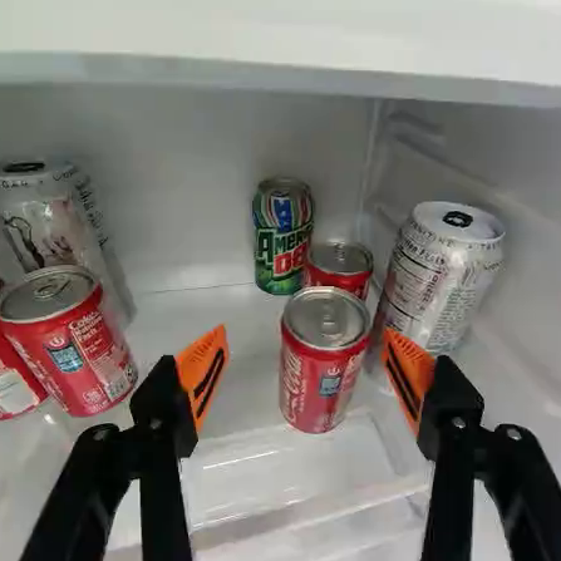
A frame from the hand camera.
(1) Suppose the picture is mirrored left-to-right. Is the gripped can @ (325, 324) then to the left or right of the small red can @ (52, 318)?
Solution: Left
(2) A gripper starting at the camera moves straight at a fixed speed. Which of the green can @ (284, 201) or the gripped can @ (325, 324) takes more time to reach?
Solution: The green can
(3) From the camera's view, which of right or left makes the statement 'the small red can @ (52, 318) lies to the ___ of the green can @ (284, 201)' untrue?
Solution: Right
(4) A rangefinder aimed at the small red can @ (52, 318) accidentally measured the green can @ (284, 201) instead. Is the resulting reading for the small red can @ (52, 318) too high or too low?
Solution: Too high
